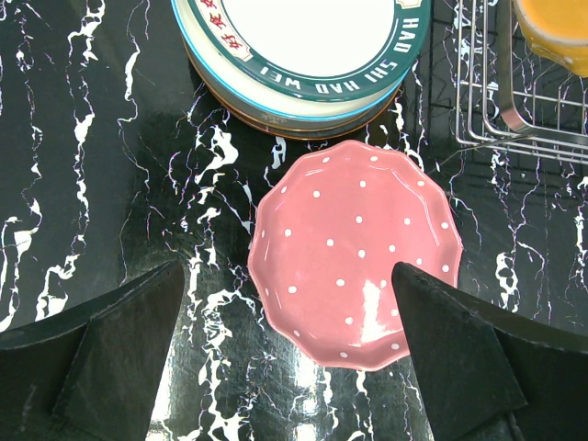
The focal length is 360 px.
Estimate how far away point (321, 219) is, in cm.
31.6
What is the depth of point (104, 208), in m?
0.315
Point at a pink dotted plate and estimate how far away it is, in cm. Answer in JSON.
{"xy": [354, 210], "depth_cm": 32.4}
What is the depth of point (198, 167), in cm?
33.3
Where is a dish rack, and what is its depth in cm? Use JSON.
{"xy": [534, 115], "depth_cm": 40.1}
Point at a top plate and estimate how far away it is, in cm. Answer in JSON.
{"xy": [332, 50], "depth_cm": 28.4}
